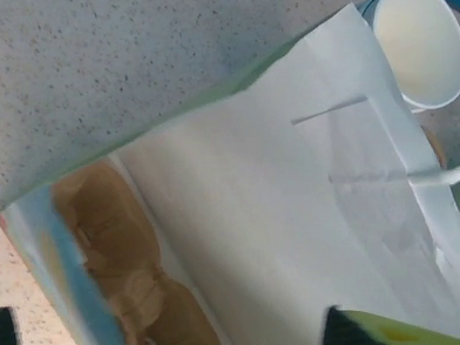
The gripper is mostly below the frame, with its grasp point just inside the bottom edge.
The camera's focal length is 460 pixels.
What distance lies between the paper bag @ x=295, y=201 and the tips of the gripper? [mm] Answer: 141 millimetres
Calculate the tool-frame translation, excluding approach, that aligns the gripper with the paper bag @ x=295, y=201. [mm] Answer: right 60 millimetres, down 42 millimetres
